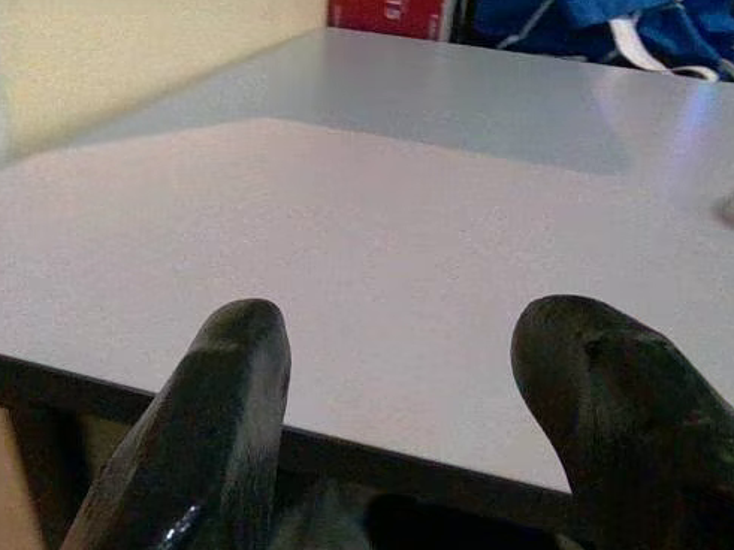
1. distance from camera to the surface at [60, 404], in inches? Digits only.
8.6
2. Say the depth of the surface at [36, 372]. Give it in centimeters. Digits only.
21.6
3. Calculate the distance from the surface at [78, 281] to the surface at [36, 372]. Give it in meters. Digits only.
0.055
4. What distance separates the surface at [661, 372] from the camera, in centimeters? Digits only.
7.1
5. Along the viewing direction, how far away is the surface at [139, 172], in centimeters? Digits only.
36.5
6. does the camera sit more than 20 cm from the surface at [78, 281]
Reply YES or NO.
YES
